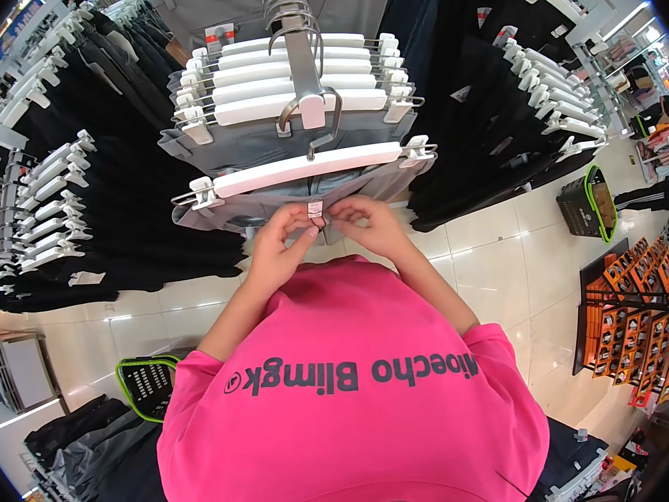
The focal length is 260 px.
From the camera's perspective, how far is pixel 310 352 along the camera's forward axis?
21.7 cm

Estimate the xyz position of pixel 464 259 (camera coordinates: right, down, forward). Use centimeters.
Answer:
(80.4, 5.6, 145.7)

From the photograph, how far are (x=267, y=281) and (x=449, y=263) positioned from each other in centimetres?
138.0

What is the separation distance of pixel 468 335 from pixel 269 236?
31.1 cm

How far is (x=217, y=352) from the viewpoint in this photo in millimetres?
311

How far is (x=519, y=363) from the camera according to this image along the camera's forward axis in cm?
143.9

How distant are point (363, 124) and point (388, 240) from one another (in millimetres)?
163

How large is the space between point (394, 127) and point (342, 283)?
233 millimetres

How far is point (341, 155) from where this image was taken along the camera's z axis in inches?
9.55

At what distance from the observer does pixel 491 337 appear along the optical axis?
319mm

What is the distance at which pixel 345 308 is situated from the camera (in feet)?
0.919

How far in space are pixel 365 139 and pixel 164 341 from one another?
5.666 feet

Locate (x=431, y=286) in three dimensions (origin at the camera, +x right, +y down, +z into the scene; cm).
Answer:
(14.1, 5.1, 35.4)

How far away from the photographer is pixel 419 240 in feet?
4.771

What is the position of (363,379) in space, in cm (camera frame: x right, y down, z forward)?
(2.5, 10.8, 19.9)

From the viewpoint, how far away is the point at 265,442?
15.3 centimetres

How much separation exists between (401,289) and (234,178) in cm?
23.4

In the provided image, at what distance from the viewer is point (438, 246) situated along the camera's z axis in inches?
57.74
